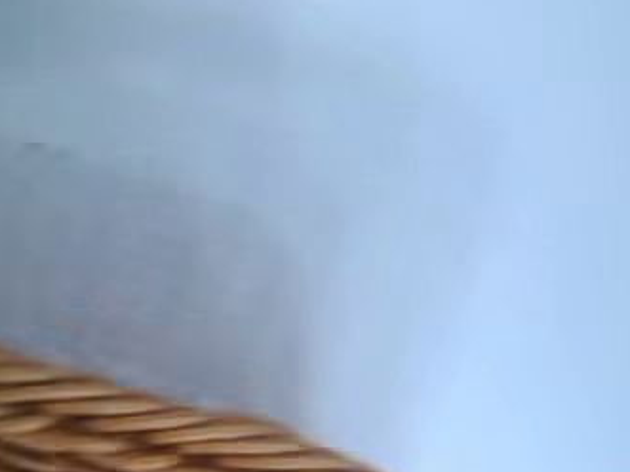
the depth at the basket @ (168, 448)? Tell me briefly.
The basket @ (168, 448) sits about 0.198 metres away.
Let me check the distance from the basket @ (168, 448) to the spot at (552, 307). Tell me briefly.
About 0.132 metres.
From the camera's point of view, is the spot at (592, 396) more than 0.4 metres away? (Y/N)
N.
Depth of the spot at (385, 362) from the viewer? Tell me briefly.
Around 0.281 metres.
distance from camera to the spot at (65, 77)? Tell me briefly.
0.281 metres, roughly.
